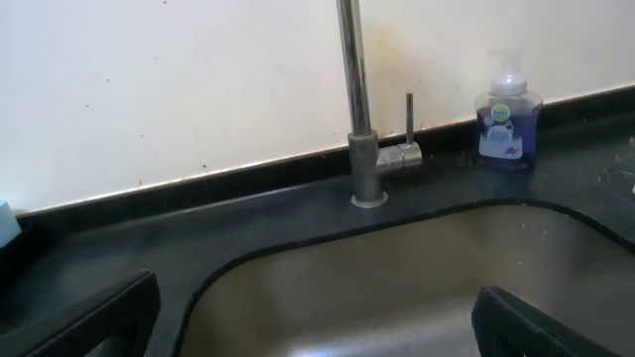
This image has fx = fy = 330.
If you guide a person facing the camera toward the soap bottle at (508, 123) by clock directions, with 12 straight ahead, is it closer to 9 o'clock or 3 o'clock?
9 o'clock.
After rotating the frame by 180°, which direction from the soap bottle at (508, 123), left or right, would you look to find the faucet at (356, 99)?
Right.
